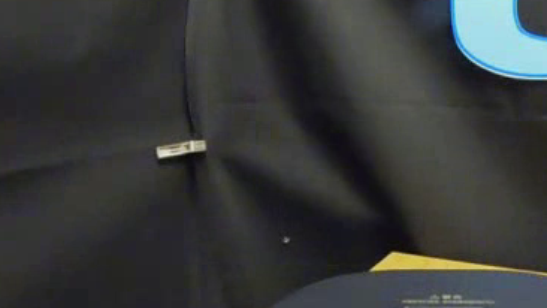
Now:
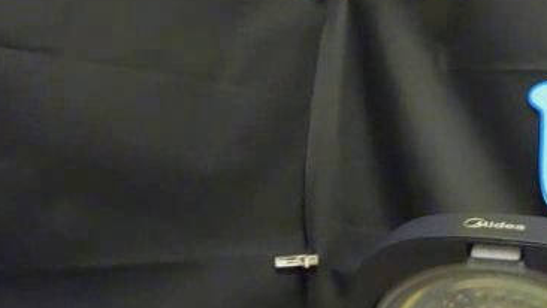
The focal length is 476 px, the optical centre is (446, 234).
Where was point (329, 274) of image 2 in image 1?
[220, 159]
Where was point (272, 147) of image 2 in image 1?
[149, 29]
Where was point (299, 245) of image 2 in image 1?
[183, 132]
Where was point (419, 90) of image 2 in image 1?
out of view
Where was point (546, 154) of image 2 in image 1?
out of view
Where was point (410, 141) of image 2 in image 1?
[301, 5]
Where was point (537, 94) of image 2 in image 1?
out of view
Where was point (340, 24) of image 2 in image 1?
out of view
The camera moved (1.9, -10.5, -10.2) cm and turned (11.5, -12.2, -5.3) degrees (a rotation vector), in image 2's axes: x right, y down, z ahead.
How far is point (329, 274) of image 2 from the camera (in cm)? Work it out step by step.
Same point in image 1: (220, 159)
Lens distortion: too large to triangulate
Depth by eye ~ 107.2 cm
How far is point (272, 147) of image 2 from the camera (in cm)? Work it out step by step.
Same point in image 1: (149, 29)
Lens distortion: too large to triangulate
Depth by eye ~ 93.5 cm
